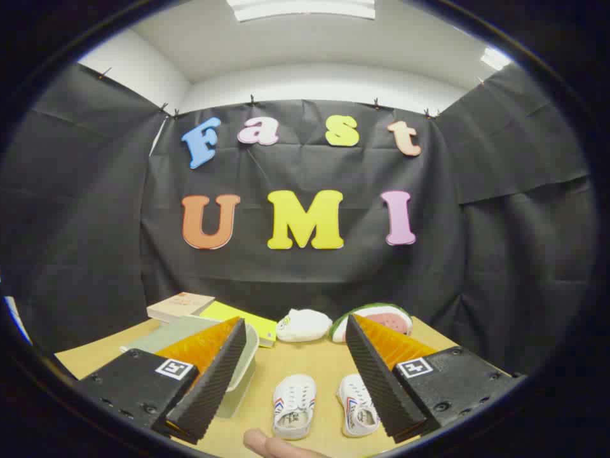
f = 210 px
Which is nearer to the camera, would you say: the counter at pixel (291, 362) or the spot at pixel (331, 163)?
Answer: the counter at pixel (291, 362)
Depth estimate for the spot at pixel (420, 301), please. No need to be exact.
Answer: roughly 80cm
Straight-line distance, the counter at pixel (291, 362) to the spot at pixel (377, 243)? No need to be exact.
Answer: roughly 62cm
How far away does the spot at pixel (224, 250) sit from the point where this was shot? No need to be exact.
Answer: roughly 83cm
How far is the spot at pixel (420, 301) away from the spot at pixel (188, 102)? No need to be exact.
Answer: roughly 195cm
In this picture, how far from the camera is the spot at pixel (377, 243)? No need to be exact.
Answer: roughly 83cm
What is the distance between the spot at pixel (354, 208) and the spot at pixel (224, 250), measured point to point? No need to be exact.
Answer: roughly 59cm
